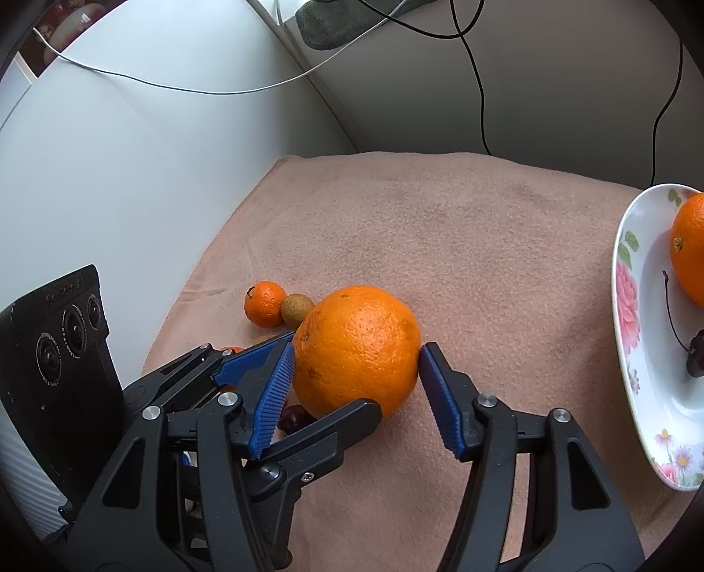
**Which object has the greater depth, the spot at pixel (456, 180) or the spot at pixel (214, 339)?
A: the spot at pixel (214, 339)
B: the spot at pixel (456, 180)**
A

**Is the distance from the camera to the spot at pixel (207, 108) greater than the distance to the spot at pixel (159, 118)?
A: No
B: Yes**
B

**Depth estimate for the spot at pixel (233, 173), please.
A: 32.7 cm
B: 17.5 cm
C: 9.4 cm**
A

